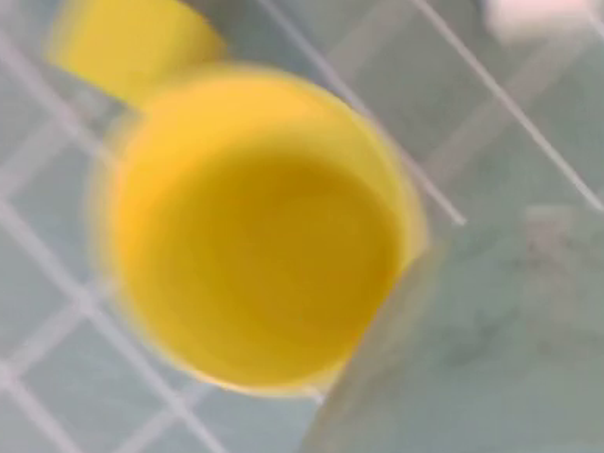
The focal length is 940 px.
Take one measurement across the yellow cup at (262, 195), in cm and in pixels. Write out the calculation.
Real span ≈ 7.3 cm
Edge pixels: (160, 347), (330, 96)
Span in pixels = √((330 − 160)² + (347 − 96)²) = 303 px
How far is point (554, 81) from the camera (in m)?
0.318
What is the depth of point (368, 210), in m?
0.303
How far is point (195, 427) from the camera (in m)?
0.324
